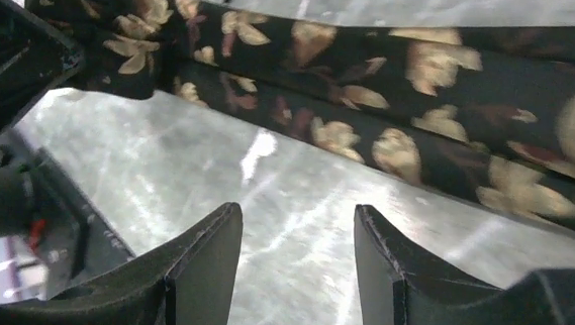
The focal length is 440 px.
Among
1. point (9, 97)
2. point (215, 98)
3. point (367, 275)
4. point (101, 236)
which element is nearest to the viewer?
point (367, 275)

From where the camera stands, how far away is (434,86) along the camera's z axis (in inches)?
5.98

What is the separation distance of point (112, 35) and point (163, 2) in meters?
0.032

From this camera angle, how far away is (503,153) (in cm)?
14.2

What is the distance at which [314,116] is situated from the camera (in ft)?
0.639

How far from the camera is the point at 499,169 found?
0.143 metres

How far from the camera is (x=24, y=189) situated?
0.399m

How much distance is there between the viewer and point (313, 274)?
0.691ft

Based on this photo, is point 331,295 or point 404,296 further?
point 331,295

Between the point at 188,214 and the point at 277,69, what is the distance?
117mm

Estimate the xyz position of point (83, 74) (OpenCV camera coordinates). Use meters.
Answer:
(-0.109, -0.048, 0.241)

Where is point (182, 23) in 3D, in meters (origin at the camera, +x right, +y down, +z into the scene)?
(-0.056, -0.075, 0.239)

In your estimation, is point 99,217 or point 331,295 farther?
point 99,217

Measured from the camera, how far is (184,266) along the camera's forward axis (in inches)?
3.56

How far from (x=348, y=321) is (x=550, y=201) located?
0.105m

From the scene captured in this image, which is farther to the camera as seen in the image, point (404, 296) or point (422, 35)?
point (422, 35)

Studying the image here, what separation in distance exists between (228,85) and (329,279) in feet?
0.362

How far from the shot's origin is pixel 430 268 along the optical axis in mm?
85

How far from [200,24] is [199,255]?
0.162m

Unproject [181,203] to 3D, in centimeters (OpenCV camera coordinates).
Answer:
(-6.6, 2.6, 27.9)

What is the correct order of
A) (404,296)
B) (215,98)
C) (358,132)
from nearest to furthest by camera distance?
(404,296)
(358,132)
(215,98)

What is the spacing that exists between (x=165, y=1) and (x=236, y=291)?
16.5cm

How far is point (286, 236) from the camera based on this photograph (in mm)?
221
